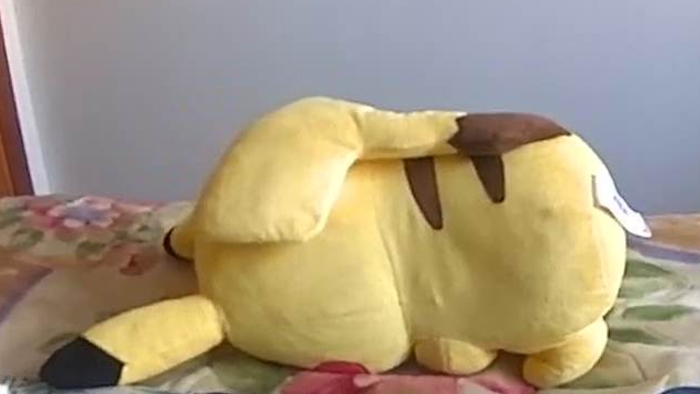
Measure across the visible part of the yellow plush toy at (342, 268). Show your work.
Real span ≈ 22.5 cm
Edge pixels: (342, 101), (342, 360)
Apparent span = 360 - 101 = 259 px
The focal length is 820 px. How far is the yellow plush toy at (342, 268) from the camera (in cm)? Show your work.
Distance = focal length × real span / apparent span = 820 × 22.5 / 259 = 71.2 cm
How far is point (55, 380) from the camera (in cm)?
67.2
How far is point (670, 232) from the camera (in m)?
0.881
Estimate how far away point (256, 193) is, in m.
0.674
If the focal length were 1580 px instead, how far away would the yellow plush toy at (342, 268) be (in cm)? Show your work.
Distance = focal length × real span / apparent span = 1580 × 22.5 / 259 = 137.3 cm
